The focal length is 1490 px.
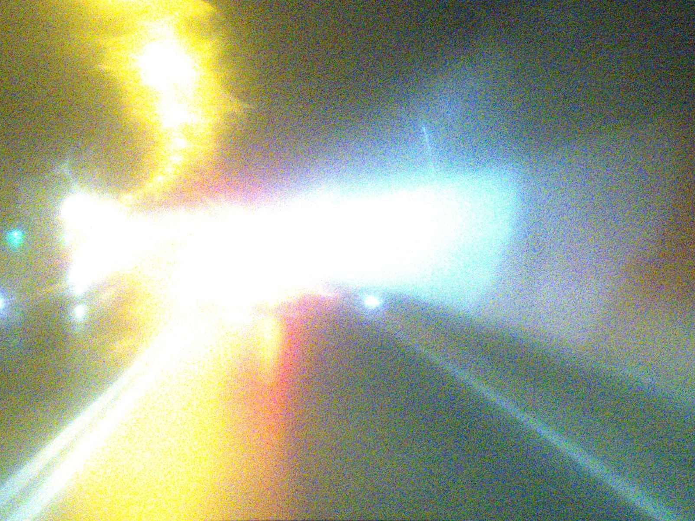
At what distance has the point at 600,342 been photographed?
16.8m

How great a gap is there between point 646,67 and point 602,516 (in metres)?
7.46

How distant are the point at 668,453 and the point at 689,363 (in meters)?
3.94

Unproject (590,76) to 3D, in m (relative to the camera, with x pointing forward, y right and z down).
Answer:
(17.69, 2.89, -2.17)

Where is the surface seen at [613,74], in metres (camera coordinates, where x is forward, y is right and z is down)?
(16.47, 2.93, -2.04)

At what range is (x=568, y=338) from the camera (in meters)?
19.1

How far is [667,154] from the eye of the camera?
1454cm

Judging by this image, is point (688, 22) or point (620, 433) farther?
point (688, 22)

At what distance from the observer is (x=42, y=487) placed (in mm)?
9030

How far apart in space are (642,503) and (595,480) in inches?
42.5

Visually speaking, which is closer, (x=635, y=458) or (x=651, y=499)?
(x=651, y=499)

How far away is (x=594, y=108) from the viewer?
17357mm

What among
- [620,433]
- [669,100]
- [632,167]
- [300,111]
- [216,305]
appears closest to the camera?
[620,433]

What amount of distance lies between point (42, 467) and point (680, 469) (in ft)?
13.5

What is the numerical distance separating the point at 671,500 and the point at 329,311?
23021mm

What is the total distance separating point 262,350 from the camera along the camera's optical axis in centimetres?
3102

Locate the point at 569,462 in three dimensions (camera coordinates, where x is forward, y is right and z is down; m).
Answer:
(10.61, 1.58, 1.43)

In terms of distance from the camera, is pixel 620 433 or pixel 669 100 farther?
pixel 669 100

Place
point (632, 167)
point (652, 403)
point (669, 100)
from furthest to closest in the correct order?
1. point (632, 167)
2. point (669, 100)
3. point (652, 403)

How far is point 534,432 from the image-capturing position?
1204 centimetres

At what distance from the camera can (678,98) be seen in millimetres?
13962

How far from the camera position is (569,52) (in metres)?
18.3

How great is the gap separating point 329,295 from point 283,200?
218cm
